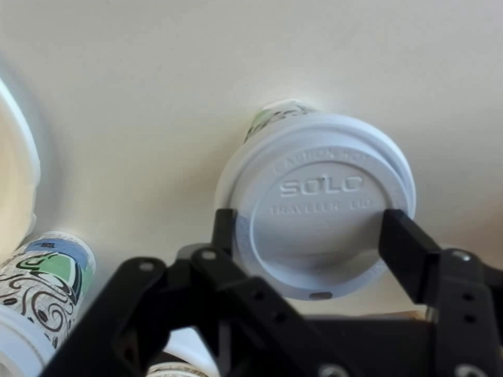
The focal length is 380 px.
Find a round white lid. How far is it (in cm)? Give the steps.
Location: (322, 210)
Edge pixels: (232, 156), (378, 239)
Size in pixels = √((378 - 232)² + (239 - 156)²) = 168 px
Actual size ≈ 7.3 cm
Depth = focal length × actual size / size in pixels = 380 × 7.3 / 168 = 16.5 cm
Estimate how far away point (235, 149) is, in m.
0.294
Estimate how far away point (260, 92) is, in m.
0.276
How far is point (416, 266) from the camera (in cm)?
13.3
